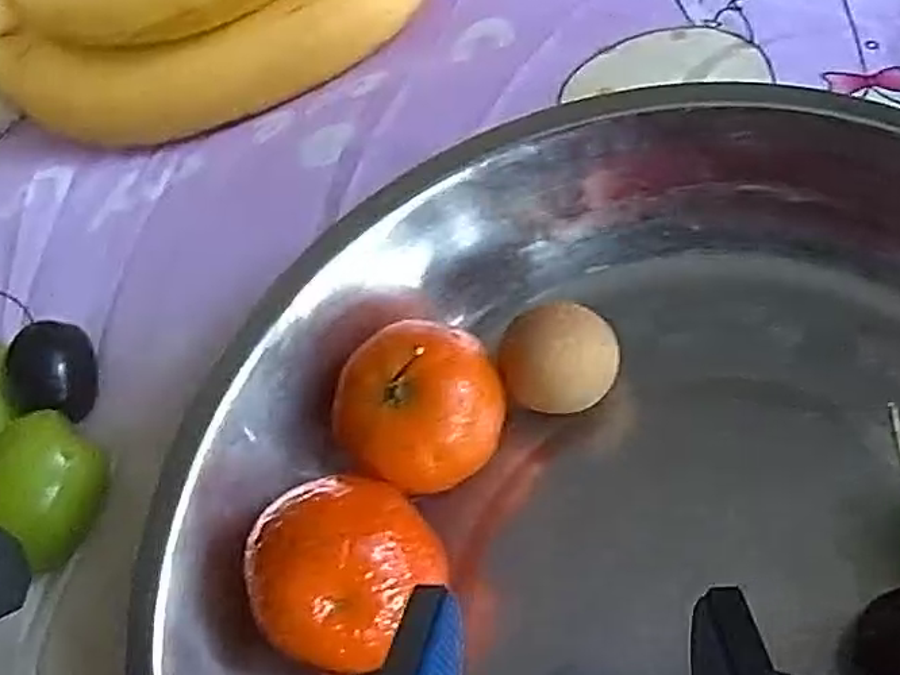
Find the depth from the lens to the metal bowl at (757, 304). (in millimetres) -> roughly 193 mm
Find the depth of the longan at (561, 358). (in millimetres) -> roughly 176 mm
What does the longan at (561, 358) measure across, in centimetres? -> roughly 2.7 cm
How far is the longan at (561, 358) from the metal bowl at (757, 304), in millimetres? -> roughly 51 mm
